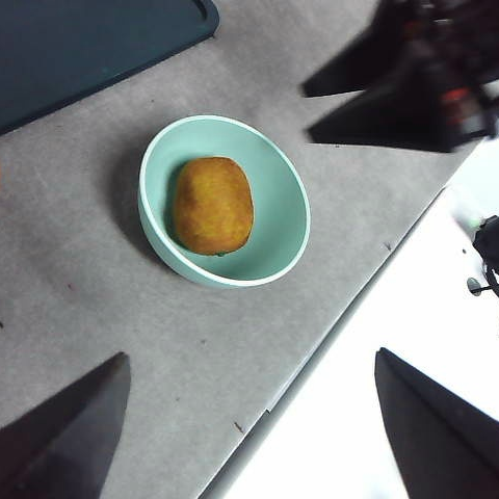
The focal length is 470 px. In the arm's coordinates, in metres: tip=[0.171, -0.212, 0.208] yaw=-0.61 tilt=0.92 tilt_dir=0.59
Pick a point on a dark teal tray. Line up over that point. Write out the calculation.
Dark teal tray: at (11, 59)
Spot straight below the gripper: (119, 437)
Gap right in the image: about -0.104 m
Gap up in the image: about 0.232 m
Image right, in the arm's axes = (cos(yaw), sin(yaw)) = (cos(-0.61), sin(-0.61)) = (0.820, -0.573)
Image up, in the arm's axes = (-sin(yaw), cos(yaw)) = (0.573, 0.820)
Move = gap right * image right + gap up * image up = -0.104 * (0.820, -0.573) + 0.232 * (0.573, 0.820) = (0.048, 0.250) m
Goal = tip + move = (0.171, -0.212) + (0.048, 0.250) = (0.219, 0.038) m
Length of the move = sqrt(0.048^2 + 0.250^2) = 0.255 m
Lined up before moving (within 0.02 m)? 0.255 >= 0.02, so no
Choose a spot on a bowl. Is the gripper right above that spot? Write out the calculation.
Bowl: at (272, 250)
Spot straight below the gripper: (119, 437)
Gap right in the image: about 0.085 m
Gap up in the image: about 0.123 m
Image right, in the arm's axes = (cos(yaw), sin(yaw)) = (cos(-0.61), sin(-0.61)) = (0.820, -0.573)
Image up, in the arm's axes = (-sin(yaw), cos(yaw)) = (0.573, 0.820)
Move = gap right * image right + gap up * image up = 0.085 * (0.820, -0.573) + 0.123 * (0.573, 0.820) = (0.140, 0.052) m
Goal = tip + move = (0.171, -0.212) + (0.140, 0.052) = (0.311, -0.160) m
Length of the move = sqrt(0.140^2 + 0.052^2) = 0.149 m
Lined up (within 0.02 m)? 0.149 >= 0.02, so no
